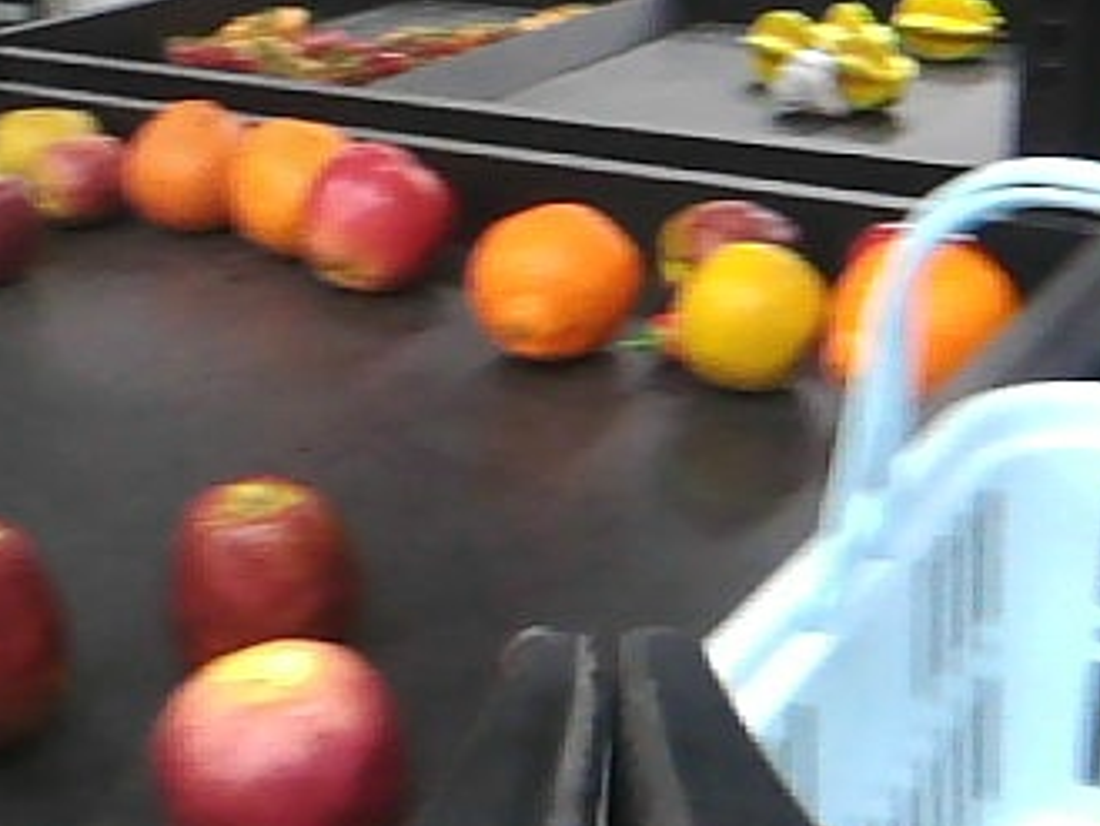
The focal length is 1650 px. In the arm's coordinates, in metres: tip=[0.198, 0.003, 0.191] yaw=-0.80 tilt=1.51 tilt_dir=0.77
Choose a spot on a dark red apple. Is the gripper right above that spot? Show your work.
Dark red apple: at (282, 760)
Spot straight below the gripper: below the picture
Offset right in the picture ~ -0.091 m
Offset up in the picture ~ 0.305 m
Picture right, in the arm's axes = (cos(yaw), sin(yaw)) = (cos(-0.80), sin(-0.80)) = (0.697, -0.717)
Picture up, in the arm's axes = (-sin(yaw), cos(yaw)) = (0.717, 0.697)
Move = offset right * picture right + offset up * picture up = -0.091 * (0.697, -0.717) + 0.305 * (0.717, 0.697) = (0.155, 0.278) m
Goal = tip + move = (0.198, 0.003) + (0.155, 0.278) = (0.353, 0.281) m
Distance to move = sqrt(0.155**2 + 0.278**2) = 0.318 m
Lined up (within 0.02 m)? 0.318 >= 0.02, so no
